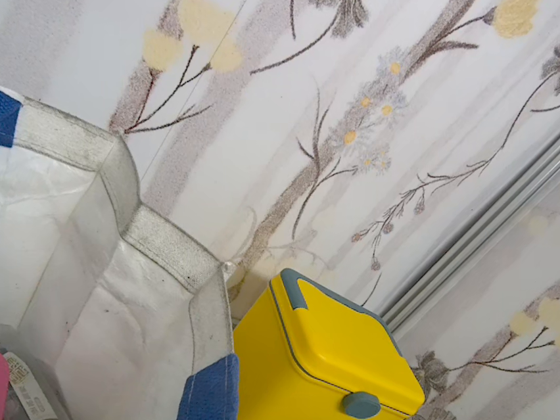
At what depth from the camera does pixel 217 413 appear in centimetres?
19.5

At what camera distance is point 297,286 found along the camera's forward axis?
535 millimetres

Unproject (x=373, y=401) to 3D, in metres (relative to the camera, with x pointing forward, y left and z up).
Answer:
(0.484, -0.105, -0.204)

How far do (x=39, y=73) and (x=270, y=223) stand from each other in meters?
0.342

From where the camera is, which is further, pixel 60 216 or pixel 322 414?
pixel 322 414

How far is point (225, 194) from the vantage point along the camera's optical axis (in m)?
0.588

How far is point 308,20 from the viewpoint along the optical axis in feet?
1.691

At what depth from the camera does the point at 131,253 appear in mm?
277

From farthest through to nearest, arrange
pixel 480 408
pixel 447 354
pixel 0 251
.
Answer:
pixel 447 354
pixel 480 408
pixel 0 251

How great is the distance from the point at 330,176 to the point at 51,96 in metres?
0.371

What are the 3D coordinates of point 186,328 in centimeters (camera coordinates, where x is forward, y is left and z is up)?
(26.0, 5.7, -6.8)

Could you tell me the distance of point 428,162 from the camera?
721 mm

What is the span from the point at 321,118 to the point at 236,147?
0.388 ft

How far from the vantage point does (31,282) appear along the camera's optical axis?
0.336m

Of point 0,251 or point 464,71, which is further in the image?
point 464,71

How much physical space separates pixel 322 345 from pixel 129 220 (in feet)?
0.877

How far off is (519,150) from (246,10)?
0.555 m

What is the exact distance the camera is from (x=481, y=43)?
2.085 feet

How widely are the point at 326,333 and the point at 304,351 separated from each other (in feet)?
0.146

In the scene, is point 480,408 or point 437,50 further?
point 480,408

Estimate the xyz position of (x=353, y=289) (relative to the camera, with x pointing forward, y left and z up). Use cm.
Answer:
(82.5, -13.8, -14.3)

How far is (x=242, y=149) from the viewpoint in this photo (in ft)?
1.853

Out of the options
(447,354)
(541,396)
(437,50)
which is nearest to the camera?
(437,50)
